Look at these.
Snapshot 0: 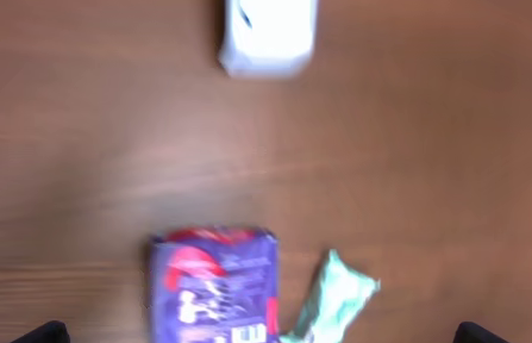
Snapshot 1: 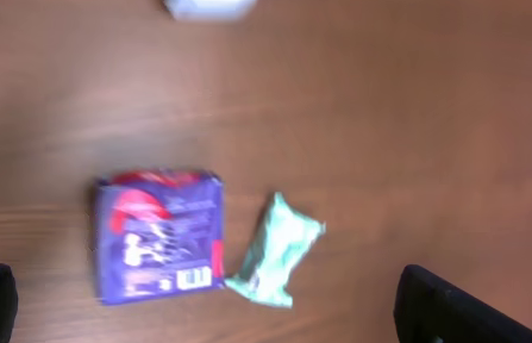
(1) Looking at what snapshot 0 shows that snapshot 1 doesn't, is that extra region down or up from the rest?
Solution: up
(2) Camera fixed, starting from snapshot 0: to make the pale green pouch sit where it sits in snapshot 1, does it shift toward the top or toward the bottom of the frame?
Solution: toward the top
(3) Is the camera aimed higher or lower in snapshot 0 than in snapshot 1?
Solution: higher
